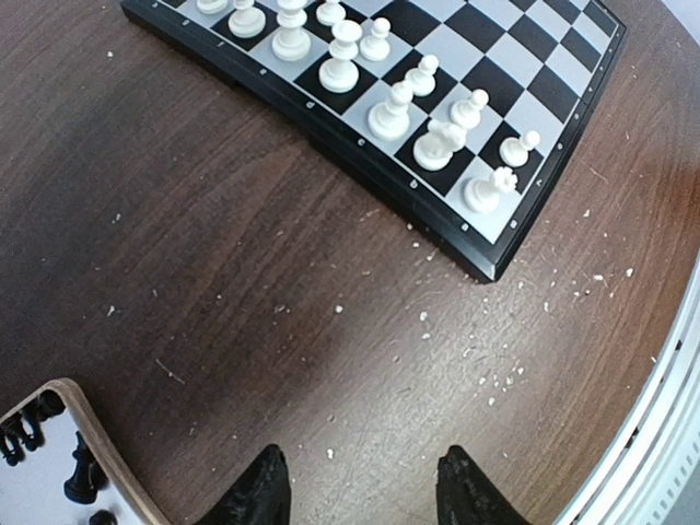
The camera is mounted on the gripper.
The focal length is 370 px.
- i need the depth for point (558, 47)
I need it in cm. Roughly is fine.
= 19
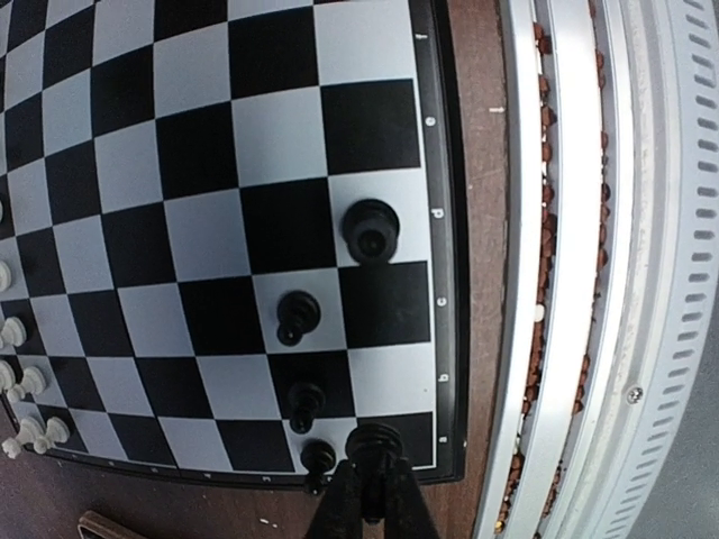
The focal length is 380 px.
- i need the depth for point (518, 521)
I need it in cm. Roughly is fine.
= 19
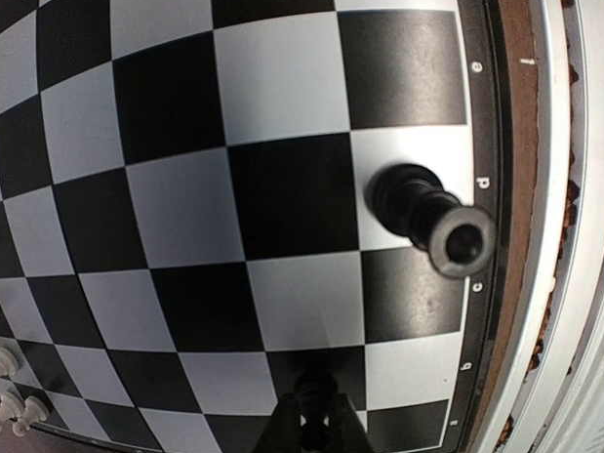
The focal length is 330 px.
- i need the depth for point (465, 68)
I need it in cm. Roughly is fine.
= 7
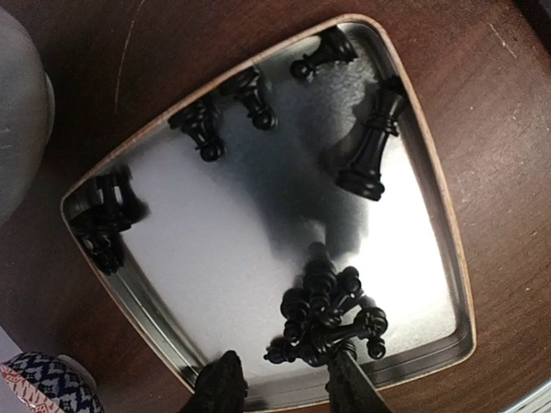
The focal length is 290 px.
- i need the depth for point (191, 365)
I need it in cm. Roughly is fine.
= 16
